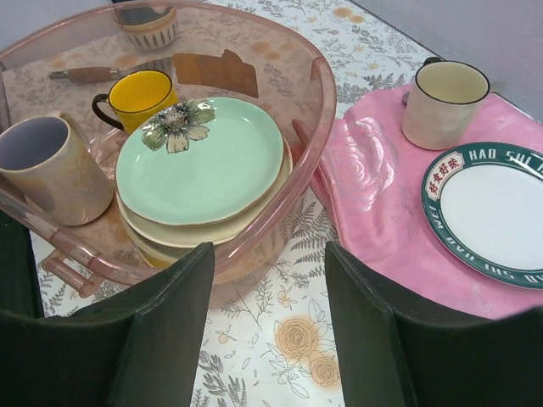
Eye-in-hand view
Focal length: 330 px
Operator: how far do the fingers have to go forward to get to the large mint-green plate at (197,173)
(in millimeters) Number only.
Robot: 196
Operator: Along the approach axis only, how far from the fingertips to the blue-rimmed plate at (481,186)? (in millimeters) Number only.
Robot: 207
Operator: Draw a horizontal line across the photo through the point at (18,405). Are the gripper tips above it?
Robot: yes
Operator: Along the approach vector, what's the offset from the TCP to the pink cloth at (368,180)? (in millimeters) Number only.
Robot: 226
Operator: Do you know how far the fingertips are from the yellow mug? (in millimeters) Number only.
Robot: 403
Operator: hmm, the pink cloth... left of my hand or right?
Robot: right
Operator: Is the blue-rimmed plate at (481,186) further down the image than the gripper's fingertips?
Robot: no
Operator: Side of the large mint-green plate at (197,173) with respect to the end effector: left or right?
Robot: left
